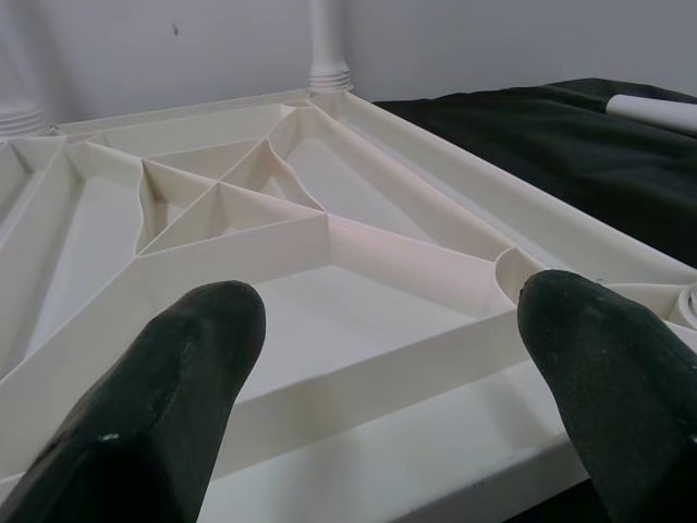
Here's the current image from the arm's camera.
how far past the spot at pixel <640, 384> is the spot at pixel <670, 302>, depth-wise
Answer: ~117 mm
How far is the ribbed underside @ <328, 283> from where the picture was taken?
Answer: ~255 mm
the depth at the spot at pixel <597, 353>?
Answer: ~75 mm
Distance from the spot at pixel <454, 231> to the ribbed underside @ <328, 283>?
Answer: ~81 mm
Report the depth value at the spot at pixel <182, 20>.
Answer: ~534 mm
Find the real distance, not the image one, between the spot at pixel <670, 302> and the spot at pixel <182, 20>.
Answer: ~568 mm
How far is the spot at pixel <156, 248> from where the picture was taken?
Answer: ~250 mm
